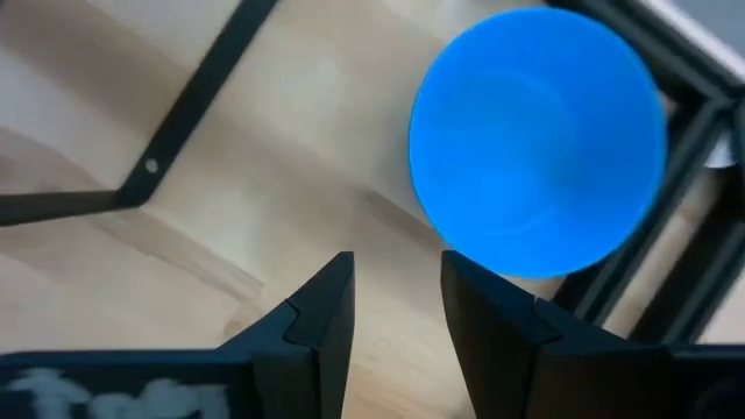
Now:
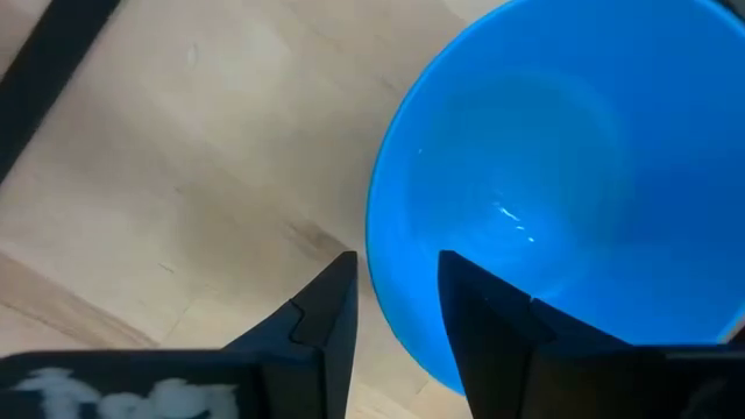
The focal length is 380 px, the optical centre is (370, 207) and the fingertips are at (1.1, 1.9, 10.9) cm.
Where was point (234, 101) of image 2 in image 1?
[311, 110]
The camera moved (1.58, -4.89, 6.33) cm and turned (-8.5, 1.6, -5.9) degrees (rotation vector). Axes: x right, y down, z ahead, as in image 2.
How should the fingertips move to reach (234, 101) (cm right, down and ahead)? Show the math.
In image 1: (311, 110)
Lens distortion: small
Without the rotation = (311, 110) rotated by (8.5, -1.6, 5.9) degrees = (311, 40)
Parallax in x = 311 - 234 = 77 px
Pixels from centre = 311 - 370 = -59 px
Depth = (focal length * move right - pixels from centre * move ahead) / parallax = (380 * 1.58 - (-59) * 6.33) / 77 = (600.4 - (-373.47)) / 77 = 973.87 / 77 = 12.6 cm
Right of the camera = (x - centre x) * depth / focal length = (234 - 370) * 12.6 / 380 = -4.5 cm
Down from the camera = (y - centre y) * depth / focal length = (101 - 207) * 12.6 / 380 = -3.5 cm
Offset = (right, down, depth) - fingertips = (-4.5, -3.5, 12.6) - (1.1, 1.9, 10.9) = (-5.6, -5.4, 1.7) cm
Would the fingertips close on that exact spot? no
